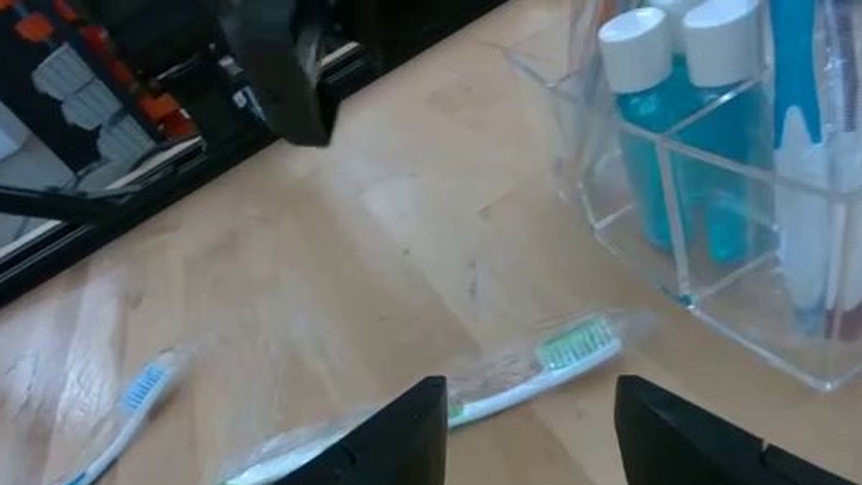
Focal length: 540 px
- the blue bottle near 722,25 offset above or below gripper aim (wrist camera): 77 mm up
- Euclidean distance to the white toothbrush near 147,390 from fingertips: 264 mm
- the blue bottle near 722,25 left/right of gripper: Right
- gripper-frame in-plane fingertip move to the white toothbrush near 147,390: 190 mm left; 90 mm down
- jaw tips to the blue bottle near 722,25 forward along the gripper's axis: 82 mm
